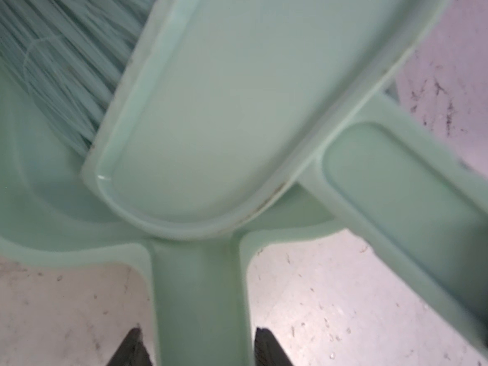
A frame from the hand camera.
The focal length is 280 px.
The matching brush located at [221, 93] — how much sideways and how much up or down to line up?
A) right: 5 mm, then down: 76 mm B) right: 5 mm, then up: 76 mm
B) right: 5 mm, then up: 76 mm
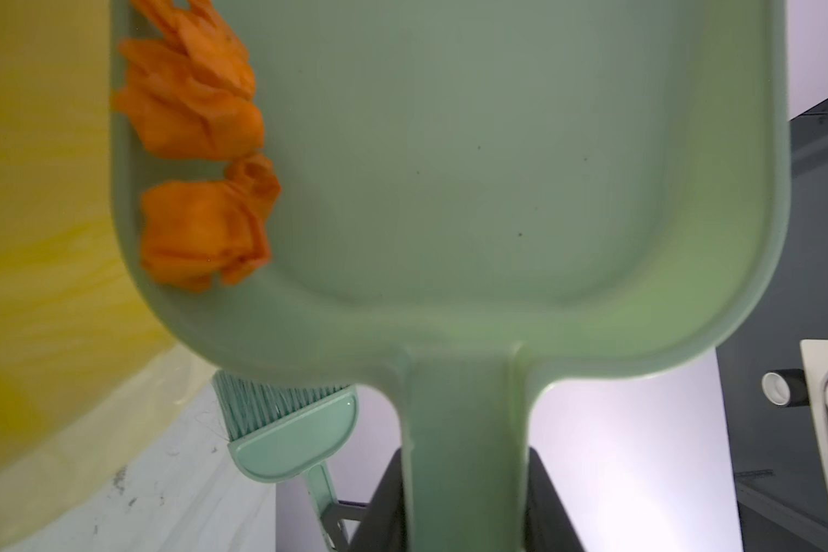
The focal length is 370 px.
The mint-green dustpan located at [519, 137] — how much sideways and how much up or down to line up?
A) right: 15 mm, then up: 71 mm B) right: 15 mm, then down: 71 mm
A) right: 15 mm, then up: 71 mm
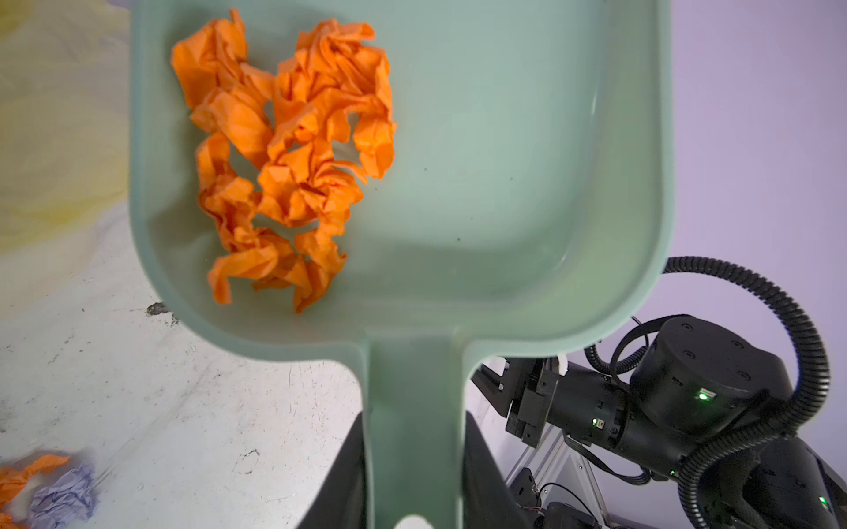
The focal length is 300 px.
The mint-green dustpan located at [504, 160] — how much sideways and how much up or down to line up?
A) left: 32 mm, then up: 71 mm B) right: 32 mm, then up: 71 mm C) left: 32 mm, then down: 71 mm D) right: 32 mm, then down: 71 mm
B) right: 32 mm, then up: 71 mm
